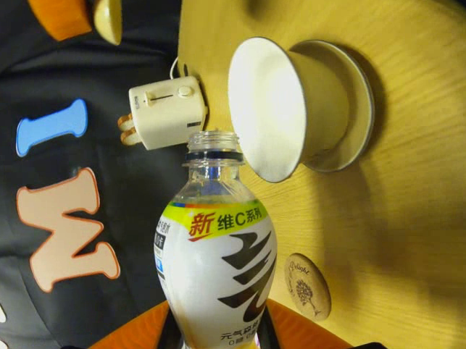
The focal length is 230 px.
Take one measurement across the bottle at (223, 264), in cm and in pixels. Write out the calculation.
True size: about 5.1 cm
Edges: (156, 264), (275, 264)
Size in pixels = 275 - 156 = 119 px
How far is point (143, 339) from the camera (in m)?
0.086
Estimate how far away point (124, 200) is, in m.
0.639
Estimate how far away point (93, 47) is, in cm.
51.0
